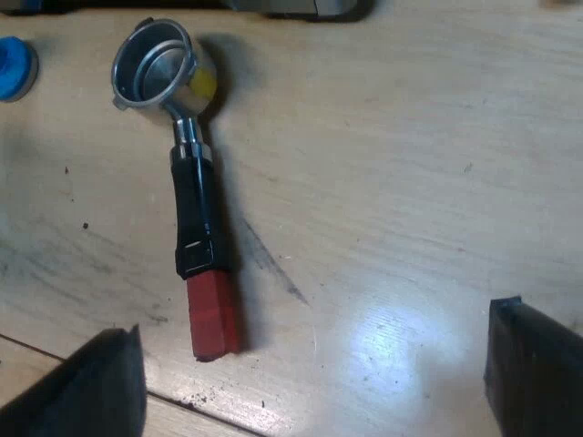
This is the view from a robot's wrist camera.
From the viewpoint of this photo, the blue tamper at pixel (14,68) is 41.8 cm away.
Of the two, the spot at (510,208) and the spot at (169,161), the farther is the spot at (169,161).
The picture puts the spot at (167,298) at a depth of 35.0 cm.
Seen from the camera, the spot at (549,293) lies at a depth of 27.4 cm.
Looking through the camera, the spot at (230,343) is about 30.3 cm away.
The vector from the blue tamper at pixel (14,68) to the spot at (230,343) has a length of 27.7 cm.
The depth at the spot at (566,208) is 27.9 cm.
